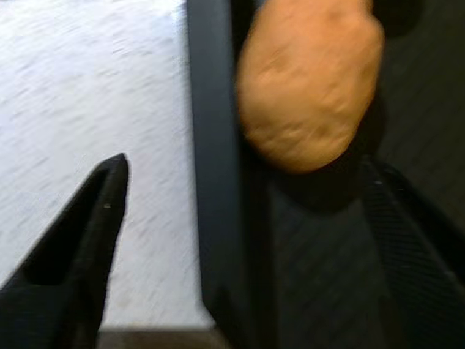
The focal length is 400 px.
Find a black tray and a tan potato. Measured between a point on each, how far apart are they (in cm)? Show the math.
Black tray: at (211, 141), depth ≈ 21.2 cm
Tan potato: at (309, 70), depth ≈ 16.9 cm
Gap across the image ≈ 4.9 cm
Depth gap = 21.2 - 16.9 = 4.3 cm
Distance = √(gap across the image² + depth gap²) = √(4.9² + 4.3²) = 6.5 cm
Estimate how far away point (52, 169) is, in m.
0.254
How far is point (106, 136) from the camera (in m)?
0.249
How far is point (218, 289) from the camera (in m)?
0.206
